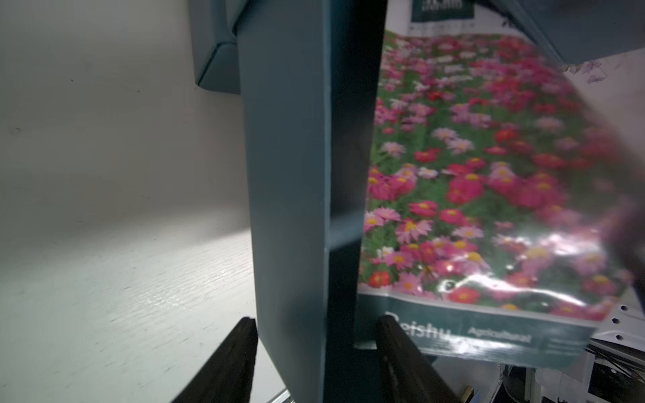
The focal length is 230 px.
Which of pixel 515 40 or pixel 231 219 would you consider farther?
pixel 231 219

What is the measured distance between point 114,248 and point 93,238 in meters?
0.01

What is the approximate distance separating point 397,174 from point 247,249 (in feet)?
0.48

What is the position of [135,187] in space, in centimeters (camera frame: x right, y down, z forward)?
(-11.6, -0.7, 14.3)

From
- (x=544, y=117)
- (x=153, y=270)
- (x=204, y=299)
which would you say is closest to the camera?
(x=544, y=117)

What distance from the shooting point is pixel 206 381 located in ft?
0.21

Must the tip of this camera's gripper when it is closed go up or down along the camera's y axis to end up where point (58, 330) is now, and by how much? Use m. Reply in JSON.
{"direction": "down", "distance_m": 0.020}

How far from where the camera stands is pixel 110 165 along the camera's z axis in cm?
13.5

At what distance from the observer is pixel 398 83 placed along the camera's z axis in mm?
87

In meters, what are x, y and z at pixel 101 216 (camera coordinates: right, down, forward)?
(-0.130, 0.010, 0.135)

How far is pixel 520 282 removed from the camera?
0.296ft

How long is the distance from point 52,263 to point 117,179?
0.05 metres

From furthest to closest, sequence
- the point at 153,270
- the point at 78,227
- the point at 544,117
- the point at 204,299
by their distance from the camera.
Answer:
the point at 204,299
the point at 153,270
the point at 78,227
the point at 544,117

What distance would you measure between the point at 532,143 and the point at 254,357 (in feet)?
0.44

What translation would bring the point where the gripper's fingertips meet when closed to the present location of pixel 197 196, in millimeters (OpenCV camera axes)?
(-88, -52, 69)

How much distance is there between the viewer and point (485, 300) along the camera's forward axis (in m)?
0.09

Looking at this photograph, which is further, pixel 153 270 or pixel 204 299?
pixel 204 299

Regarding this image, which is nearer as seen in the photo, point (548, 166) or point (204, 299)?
point (548, 166)

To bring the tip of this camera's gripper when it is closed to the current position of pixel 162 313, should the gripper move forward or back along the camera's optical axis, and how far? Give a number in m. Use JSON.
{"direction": "forward", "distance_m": 0.064}

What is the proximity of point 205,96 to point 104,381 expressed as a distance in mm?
187

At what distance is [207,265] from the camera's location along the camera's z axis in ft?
0.57

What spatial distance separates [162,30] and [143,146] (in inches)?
2.74

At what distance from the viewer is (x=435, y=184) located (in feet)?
0.29

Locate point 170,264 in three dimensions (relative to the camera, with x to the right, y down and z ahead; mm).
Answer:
(-104, 43, 159)

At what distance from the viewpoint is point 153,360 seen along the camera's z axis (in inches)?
6.24

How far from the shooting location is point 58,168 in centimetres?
12.2

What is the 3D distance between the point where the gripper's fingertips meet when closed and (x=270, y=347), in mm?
29
